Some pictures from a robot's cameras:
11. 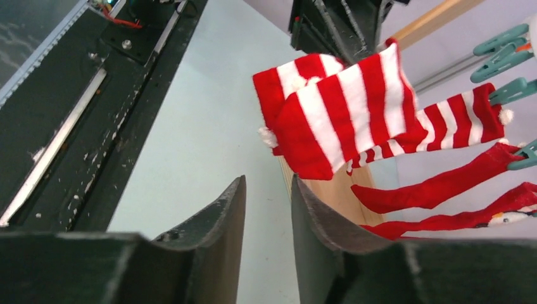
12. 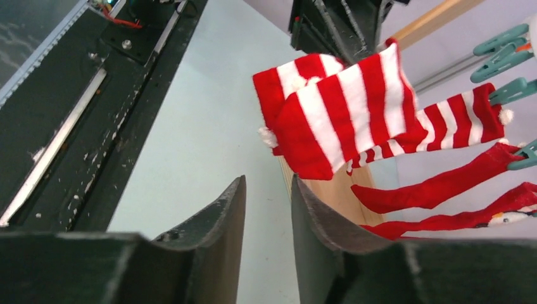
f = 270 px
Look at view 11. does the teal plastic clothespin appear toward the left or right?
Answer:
right
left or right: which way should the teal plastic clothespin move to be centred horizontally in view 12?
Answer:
left
